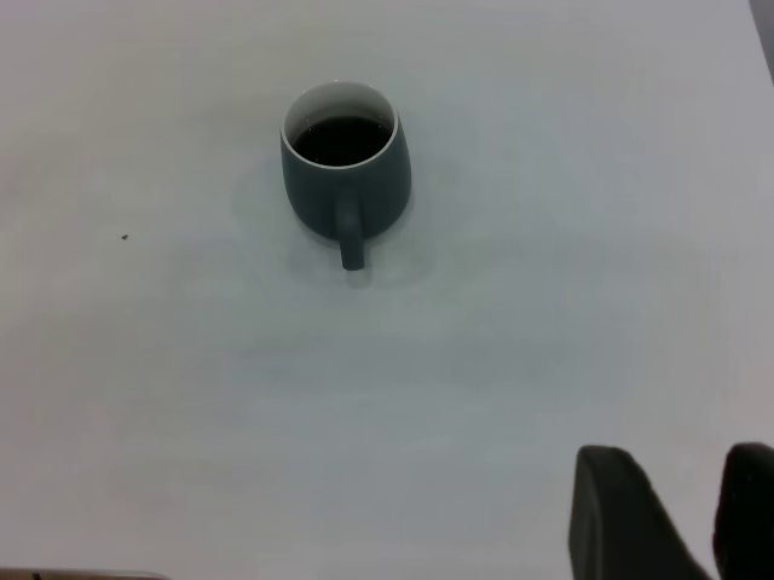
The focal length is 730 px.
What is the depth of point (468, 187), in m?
0.574
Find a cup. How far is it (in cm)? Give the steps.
Location: (351, 195)
Edge pixels: (334, 81), (361, 269)
Size in pixels = √((361 − 334)² + (269 − 81)²) = 190 px
True size ≈ 13.9 cm
Distance from the camera = focal length × true size ÷ size in pixels = 730 × 13.9 ÷ 190 = 53.4 cm
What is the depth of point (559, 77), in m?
0.627
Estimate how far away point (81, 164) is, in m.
0.592
